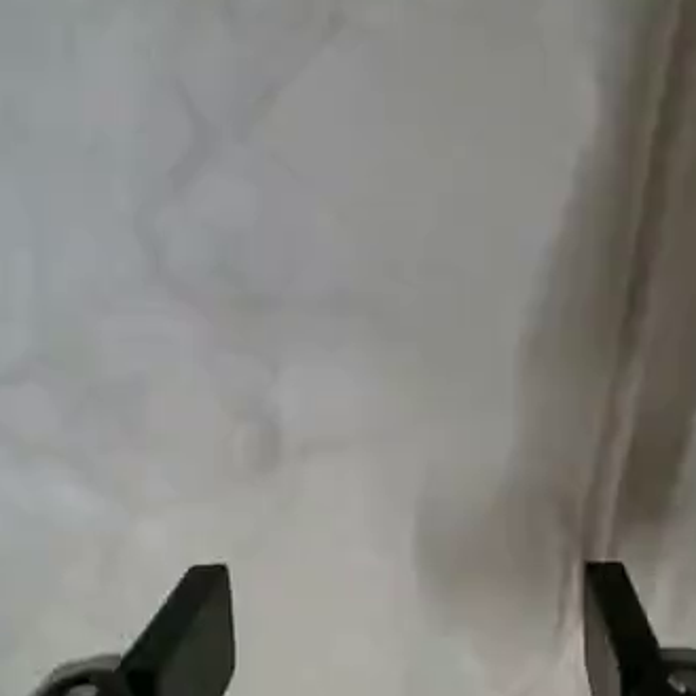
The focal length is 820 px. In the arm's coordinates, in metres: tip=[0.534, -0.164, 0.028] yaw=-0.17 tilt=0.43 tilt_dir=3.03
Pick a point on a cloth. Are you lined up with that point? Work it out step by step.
Cloth: pixel (367, 197)
Spot straight below the gripper: (462, 537)
Error right in the picture ≈ -0.021 m
Error up in the picture ≈ 0.073 m
Picture right, in the arm's axes = (cos(yaw), sin(yaw)) = (cos(-0.17), sin(-0.17)) = (0.986, -0.169)
Picture up, in the arm's axes = (-sin(yaw), cos(yaw)) = (0.169, 0.986)
Move = error right × picture right + error up × picture up = -0.021 × (0.986, -0.169) + 0.073 × (0.169, 0.986) = (-0.008, 0.076) m
New position = tip + move = (0.534, -0.164) + (-0.008, 0.076) = (0.526, -0.088) m
Distance to move = √((-0.008)² + 0.076²) = 0.076 m
Lined up (within 0.02 m)? 0.076 ≥ 0.02, so no
